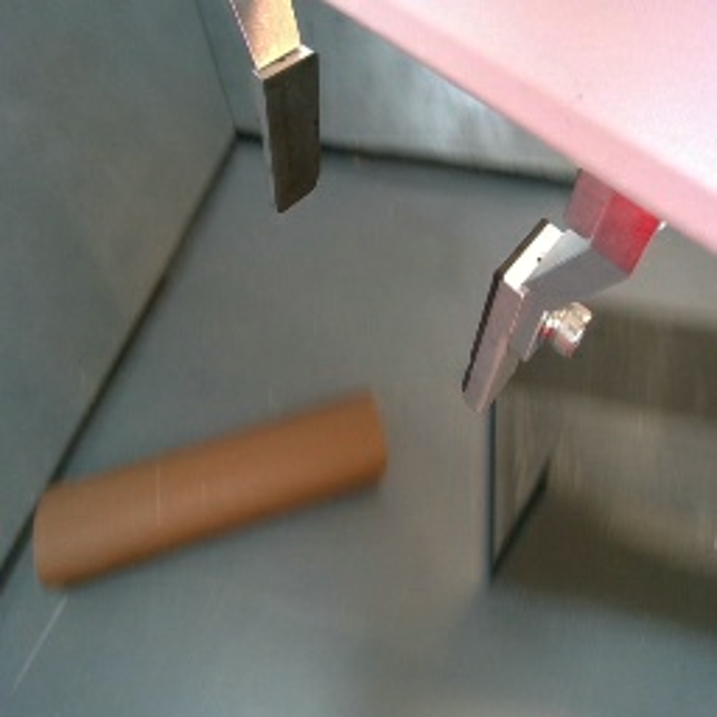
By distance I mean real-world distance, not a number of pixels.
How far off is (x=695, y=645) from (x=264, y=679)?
175 mm

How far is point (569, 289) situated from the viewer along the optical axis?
10.4 cm

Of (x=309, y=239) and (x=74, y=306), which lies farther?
(x=309, y=239)

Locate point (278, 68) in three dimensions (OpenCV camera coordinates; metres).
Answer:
(-0.021, -0.064, 0.127)

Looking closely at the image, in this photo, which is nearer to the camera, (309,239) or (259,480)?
(259,480)

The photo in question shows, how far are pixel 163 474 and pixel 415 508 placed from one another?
0.115 m

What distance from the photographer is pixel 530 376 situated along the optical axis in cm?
22.7

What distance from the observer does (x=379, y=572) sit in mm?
193

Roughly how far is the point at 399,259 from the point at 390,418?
9.3 cm

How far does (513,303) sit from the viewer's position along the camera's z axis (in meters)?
0.112

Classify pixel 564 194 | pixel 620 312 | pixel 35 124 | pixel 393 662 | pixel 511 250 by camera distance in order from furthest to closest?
pixel 564 194 > pixel 511 250 > pixel 35 124 > pixel 620 312 > pixel 393 662

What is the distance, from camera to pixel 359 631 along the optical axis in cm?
18.2

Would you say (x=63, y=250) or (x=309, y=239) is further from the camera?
(x=309, y=239)

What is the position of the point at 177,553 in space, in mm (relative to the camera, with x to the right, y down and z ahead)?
(-79, 66, 199)

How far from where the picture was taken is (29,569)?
0.196 metres

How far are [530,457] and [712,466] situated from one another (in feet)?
0.280

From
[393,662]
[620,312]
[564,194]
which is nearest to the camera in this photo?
[393,662]

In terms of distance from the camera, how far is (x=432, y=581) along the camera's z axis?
0.191 metres

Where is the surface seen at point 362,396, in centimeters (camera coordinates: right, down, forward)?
(0.6, 1.2, 21.1)

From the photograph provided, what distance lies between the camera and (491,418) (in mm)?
228

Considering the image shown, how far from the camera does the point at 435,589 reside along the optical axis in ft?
0.621

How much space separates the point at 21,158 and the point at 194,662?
21.0 cm

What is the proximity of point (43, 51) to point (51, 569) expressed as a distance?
0.704 feet
